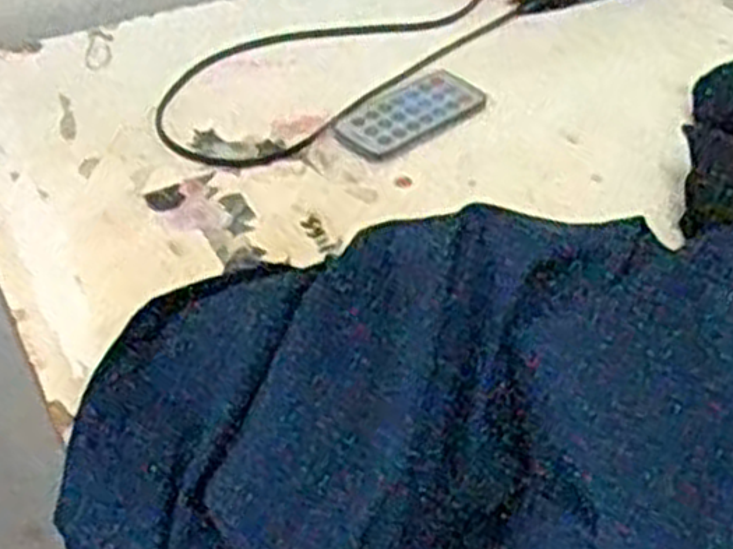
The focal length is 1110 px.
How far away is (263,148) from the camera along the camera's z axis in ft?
1.956

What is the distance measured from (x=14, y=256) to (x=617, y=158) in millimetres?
313

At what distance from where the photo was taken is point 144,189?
56.8 cm

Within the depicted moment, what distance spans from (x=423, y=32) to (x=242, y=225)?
0.195 m

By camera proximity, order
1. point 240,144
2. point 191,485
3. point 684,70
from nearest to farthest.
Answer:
point 191,485 < point 240,144 < point 684,70

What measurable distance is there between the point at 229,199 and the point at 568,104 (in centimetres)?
20.0

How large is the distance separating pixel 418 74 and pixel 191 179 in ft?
0.493

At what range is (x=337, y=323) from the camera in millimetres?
418

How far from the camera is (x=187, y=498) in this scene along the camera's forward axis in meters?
0.401

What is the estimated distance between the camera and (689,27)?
689mm

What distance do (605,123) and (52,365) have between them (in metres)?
0.324

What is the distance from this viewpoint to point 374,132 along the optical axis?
601mm

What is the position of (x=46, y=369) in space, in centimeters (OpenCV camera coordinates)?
(-13.9, 4.1, 47.8)

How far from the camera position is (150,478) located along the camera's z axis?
41.0 cm

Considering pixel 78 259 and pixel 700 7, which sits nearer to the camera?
pixel 78 259

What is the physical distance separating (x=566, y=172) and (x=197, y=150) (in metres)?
0.195

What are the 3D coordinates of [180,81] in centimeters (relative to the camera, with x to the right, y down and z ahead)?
(-10.5, -10.9, 63.2)

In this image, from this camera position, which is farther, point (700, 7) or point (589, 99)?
point (700, 7)

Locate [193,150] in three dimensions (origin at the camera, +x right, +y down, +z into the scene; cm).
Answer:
(-9.2, -6.6, 59.2)

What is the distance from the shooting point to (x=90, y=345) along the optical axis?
495 millimetres

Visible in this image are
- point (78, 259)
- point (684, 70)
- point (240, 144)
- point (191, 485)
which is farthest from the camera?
point (684, 70)

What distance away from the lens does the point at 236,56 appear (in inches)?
25.50

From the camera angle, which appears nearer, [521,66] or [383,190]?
[383,190]
